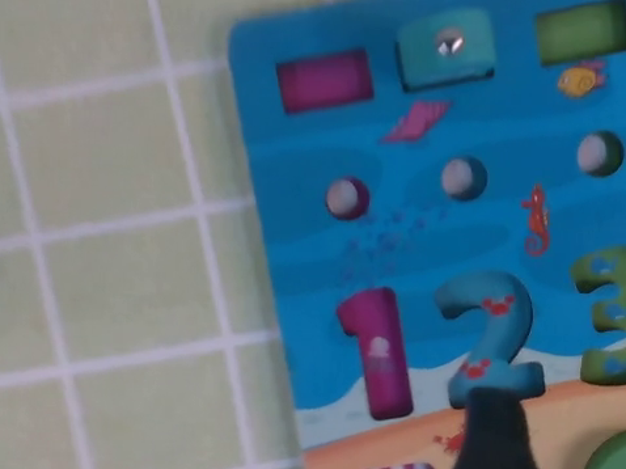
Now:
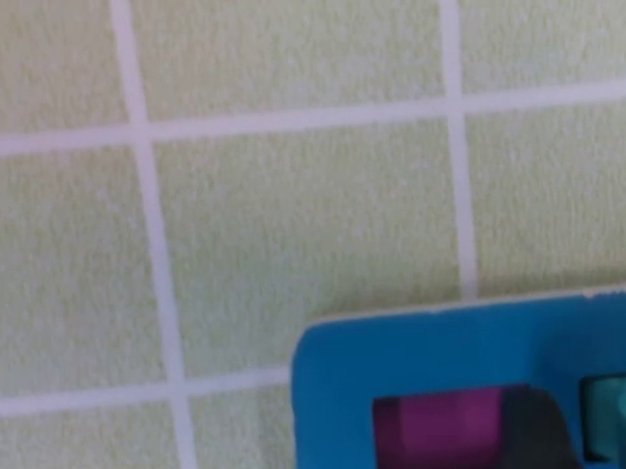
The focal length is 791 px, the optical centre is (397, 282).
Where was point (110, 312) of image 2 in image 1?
[145, 20]
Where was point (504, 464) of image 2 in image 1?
on the gripper
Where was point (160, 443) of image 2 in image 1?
[179, 97]
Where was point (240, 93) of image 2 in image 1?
out of view
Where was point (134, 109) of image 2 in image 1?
out of view
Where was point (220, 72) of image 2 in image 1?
out of view
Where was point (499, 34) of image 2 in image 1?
out of view
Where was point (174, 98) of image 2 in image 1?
out of view
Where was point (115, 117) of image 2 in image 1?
out of view
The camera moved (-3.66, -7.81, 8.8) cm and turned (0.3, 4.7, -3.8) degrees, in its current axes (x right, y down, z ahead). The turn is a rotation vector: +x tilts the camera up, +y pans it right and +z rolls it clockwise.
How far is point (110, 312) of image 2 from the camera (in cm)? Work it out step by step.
Same point in image 1: (145, 20)
Lens distortion: small
Without the rotation = (145, 20) rotated by (-0.3, -4.7, 3.8) degrees = (91, -2)
Parallax in y = -2 - 312 = -314 px
Pixels from centre = -2 - 282 = -284 px
Depth = (focal length · move down - pixels from centre · move ahead) / parallax = (791 · (-7.81) - (-284) · 8.8) / (-314) = (-6177.71 - (-2499.2)) / (-314) = -3678.51 / (-314) = 11.7 cm
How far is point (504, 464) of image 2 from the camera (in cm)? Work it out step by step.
Same point in image 1: it moves with the camera, so can't triangulate
Depth ≈ 8.7 cm
